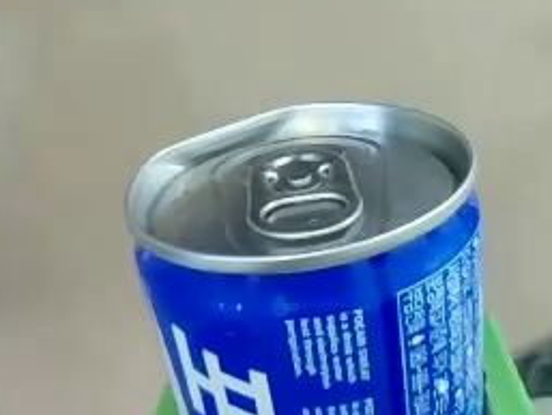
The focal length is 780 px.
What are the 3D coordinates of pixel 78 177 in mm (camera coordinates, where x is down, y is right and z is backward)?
(-18, -121, -467)

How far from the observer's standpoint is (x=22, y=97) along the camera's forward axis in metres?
0.447

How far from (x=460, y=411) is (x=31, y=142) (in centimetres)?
39.4

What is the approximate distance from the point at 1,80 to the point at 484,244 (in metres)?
0.360

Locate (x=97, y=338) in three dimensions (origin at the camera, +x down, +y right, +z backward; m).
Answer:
(0.085, -0.114, -0.488)

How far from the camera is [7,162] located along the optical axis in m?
0.451

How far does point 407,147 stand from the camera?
110 mm

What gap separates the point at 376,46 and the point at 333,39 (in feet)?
0.105

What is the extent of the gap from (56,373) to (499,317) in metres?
0.331

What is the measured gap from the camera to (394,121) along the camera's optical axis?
0.372 ft

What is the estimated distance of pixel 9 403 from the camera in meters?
0.475

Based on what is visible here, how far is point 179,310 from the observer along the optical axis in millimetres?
99

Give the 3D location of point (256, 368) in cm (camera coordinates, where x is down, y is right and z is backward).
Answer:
(2.0, -0.2, -9.6)

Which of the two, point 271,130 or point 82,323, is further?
point 82,323

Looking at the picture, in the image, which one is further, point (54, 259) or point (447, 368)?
point (54, 259)

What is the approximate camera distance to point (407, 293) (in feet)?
0.312

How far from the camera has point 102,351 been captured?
0.490 meters

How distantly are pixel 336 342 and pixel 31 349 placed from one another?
421 millimetres

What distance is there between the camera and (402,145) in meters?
0.111

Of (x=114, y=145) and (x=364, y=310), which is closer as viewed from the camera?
(x=364, y=310)

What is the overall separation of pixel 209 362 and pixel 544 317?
554 millimetres
